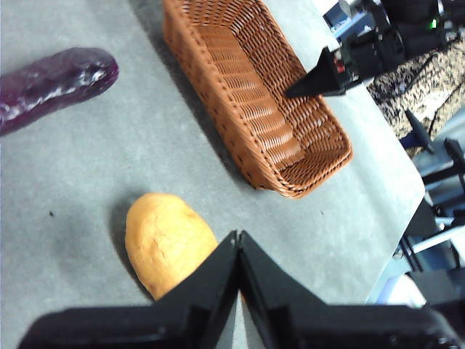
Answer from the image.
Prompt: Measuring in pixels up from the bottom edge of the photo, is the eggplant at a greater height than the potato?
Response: Yes.

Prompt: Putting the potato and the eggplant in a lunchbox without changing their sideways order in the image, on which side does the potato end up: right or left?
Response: Right.

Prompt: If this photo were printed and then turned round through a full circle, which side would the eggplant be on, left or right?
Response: Left.

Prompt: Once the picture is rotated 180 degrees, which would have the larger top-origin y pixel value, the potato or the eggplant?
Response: The eggplant.

